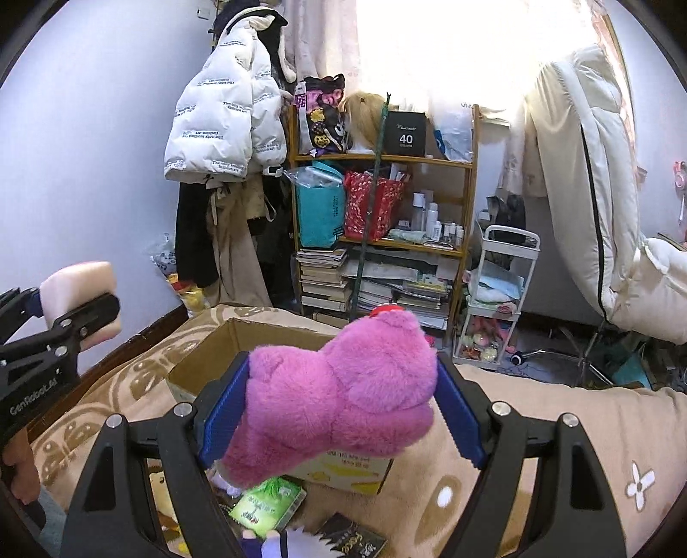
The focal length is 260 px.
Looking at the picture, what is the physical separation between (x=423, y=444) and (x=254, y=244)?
39.73 inches

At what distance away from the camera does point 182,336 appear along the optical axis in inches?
19.50

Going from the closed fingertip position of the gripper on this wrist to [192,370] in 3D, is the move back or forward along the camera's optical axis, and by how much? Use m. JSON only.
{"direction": "forward", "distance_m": 0.141}

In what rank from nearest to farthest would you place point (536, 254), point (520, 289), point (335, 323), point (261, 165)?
point (536, 254) → point (520, 289) → point (261, 165) → point (335, 323)

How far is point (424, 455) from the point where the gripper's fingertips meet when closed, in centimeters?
25.0

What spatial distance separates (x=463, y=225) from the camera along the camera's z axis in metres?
0.943

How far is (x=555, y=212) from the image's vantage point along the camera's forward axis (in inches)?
26.84

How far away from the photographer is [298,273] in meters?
1.144

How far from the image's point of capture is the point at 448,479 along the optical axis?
235 millimetres

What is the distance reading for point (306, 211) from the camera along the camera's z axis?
96.5 centimetres

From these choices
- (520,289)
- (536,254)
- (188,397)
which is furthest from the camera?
(520,289)

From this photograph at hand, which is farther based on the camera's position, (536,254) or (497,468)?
(536,254)

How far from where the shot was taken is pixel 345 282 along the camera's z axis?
1.110 metres

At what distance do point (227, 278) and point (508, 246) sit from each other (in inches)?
43.46

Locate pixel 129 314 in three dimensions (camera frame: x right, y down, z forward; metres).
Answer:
(-0.991, 0.137, 0.939)

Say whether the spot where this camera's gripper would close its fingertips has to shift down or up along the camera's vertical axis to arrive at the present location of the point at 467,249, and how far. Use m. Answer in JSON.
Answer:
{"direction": "up", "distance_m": 0.164}

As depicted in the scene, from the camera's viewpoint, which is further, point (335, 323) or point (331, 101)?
point (335, 323)

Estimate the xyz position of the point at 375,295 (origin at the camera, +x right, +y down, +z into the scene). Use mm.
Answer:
(139, 42, 1092)

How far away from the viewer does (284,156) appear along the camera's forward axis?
2.932 feet

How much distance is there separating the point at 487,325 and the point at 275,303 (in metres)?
1.002

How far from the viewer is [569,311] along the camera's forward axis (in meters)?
1.015

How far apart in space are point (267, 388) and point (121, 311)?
1.266 meters

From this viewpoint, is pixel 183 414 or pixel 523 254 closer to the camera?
pixel 183 414

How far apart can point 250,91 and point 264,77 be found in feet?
0.396

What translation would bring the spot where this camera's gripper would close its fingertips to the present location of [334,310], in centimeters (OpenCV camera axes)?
(-3.5, 7.8, 103.7)

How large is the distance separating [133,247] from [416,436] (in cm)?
127.2

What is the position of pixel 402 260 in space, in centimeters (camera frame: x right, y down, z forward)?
(24.6, -9.9, 106.2)
